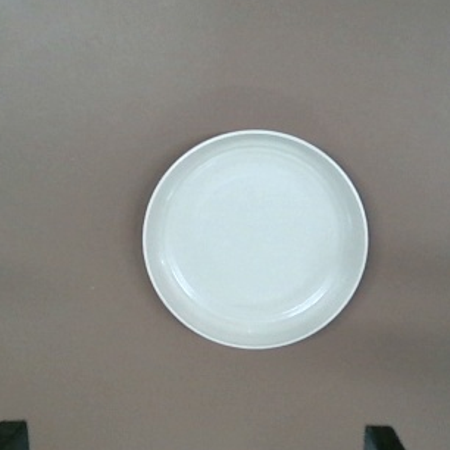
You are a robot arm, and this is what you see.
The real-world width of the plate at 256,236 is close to 0.198 meters.
